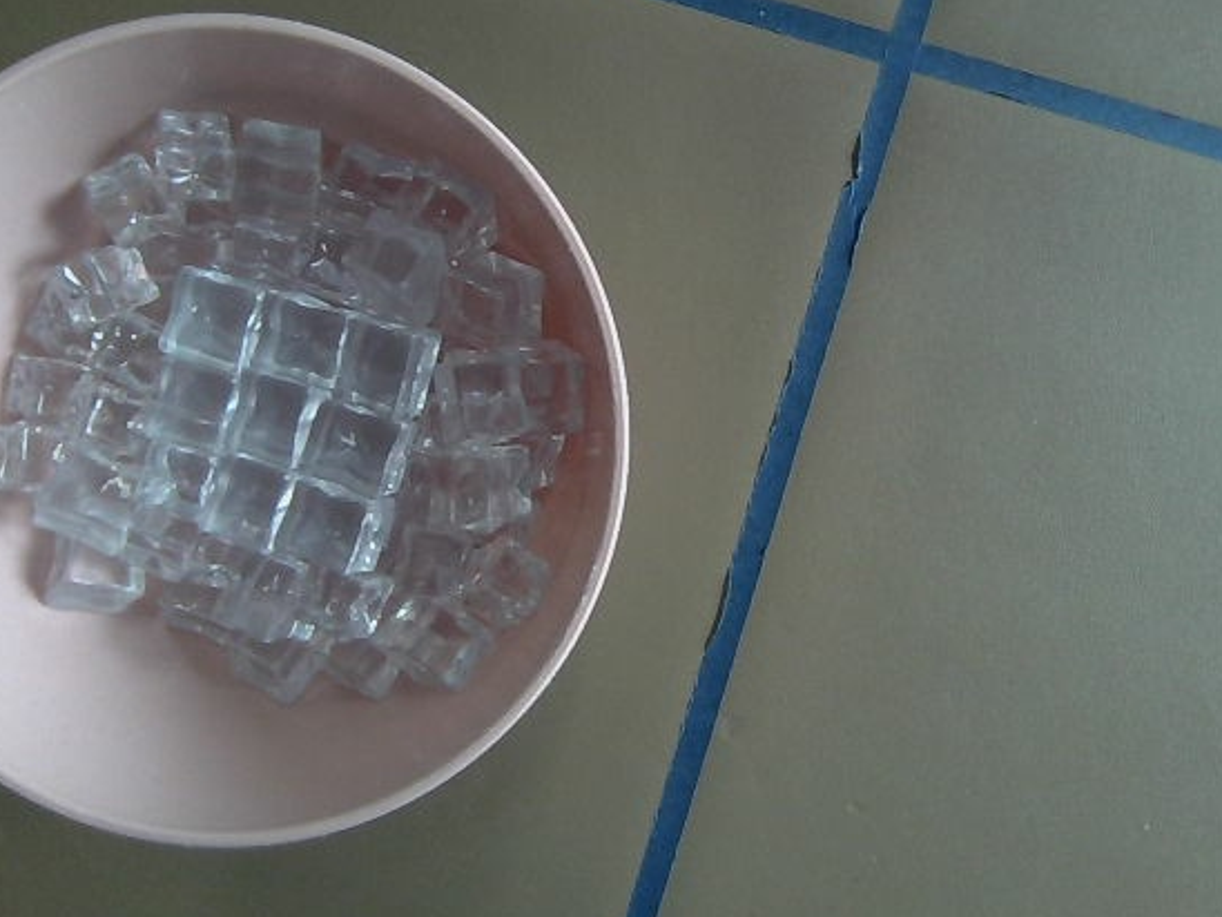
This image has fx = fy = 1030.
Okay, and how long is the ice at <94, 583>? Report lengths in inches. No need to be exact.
1 inch
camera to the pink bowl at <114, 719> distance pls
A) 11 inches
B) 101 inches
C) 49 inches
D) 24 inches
A)
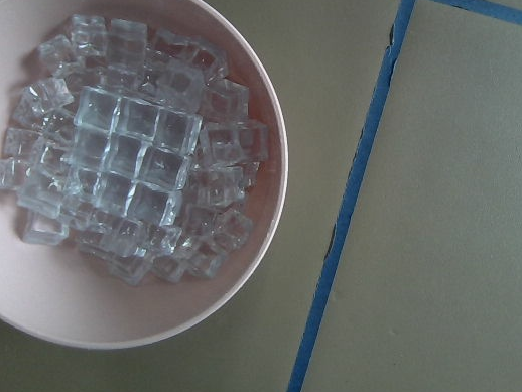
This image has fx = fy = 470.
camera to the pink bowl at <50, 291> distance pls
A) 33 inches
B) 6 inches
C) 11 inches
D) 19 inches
C)
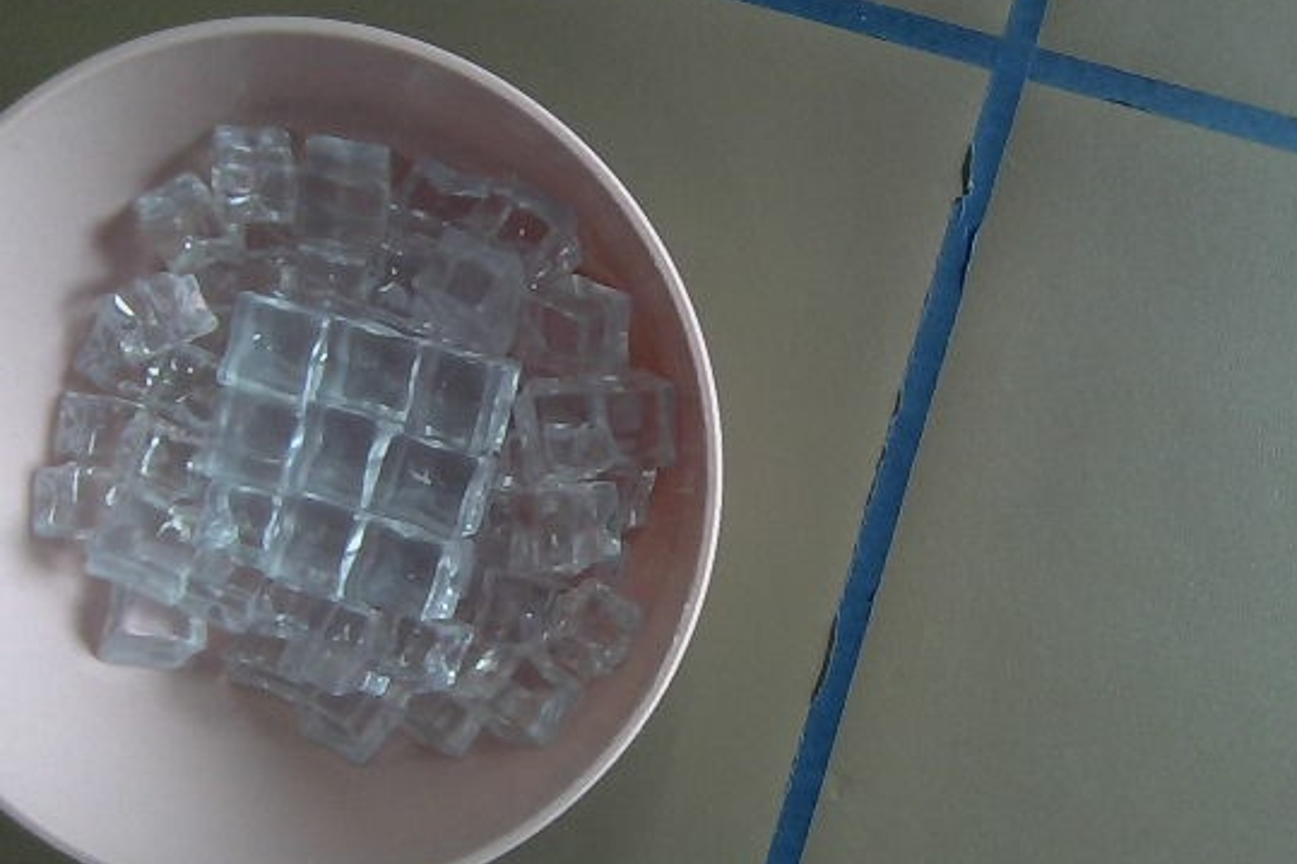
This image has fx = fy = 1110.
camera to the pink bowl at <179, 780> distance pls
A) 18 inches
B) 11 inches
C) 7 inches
B)
